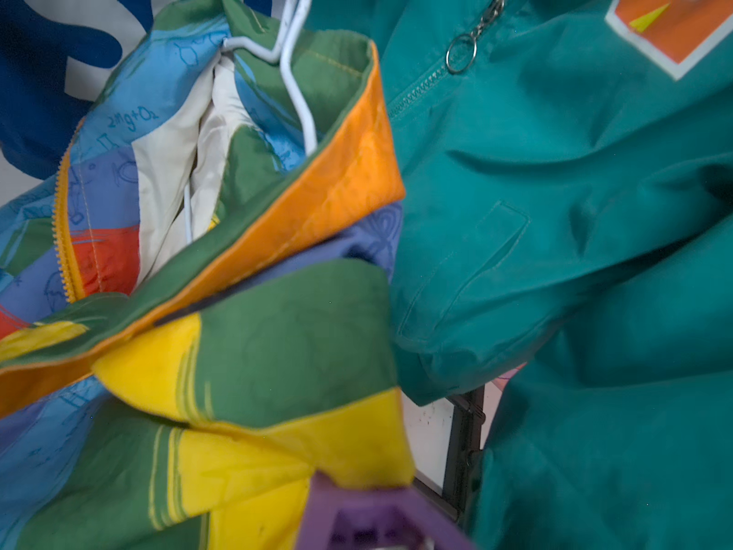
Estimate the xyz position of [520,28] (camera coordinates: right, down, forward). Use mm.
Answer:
(83, -125, 170)

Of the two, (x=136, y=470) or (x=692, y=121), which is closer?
(x=136, y=470)

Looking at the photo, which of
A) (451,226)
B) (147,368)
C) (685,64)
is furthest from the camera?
(451,226)

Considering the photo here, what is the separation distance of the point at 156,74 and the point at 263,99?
6.8 cm

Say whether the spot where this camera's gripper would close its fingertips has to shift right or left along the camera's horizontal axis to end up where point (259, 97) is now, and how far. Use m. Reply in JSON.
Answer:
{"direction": "left", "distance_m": 0.045}

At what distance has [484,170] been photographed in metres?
0.184

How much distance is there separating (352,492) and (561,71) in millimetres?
185

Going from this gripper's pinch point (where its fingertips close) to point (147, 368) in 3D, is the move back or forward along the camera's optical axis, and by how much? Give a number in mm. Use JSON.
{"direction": "back", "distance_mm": 21}

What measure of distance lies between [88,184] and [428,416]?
0.509 meters

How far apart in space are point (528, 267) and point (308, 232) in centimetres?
13.6

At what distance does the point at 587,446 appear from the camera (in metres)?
0.127

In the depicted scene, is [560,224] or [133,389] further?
[560,224]

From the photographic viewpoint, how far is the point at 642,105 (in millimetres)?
131

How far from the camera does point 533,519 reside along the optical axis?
132 mm

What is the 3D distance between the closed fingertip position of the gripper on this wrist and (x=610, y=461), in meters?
0.098

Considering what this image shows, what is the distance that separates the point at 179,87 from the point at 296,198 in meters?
0.134

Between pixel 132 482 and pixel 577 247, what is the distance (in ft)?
0.635

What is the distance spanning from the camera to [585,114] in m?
0.147

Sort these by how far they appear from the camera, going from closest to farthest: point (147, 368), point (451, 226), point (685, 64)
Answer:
point (147, 368)
point (685, 64)
point (451, 226)

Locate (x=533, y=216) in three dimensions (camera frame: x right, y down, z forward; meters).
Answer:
(0.090, -0.030, 0.169)

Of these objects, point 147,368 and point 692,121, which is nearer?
point 147,368

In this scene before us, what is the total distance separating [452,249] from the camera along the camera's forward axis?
194 millimetres

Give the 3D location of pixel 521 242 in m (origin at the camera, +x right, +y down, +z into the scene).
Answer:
(0.085, -0.017, 0.172)

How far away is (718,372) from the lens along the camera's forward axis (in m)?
0.112

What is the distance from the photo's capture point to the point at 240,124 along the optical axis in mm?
155

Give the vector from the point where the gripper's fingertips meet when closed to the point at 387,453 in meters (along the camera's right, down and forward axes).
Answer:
(0.007, -0.013, -0.026)

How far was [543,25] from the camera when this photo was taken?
157 millimetres
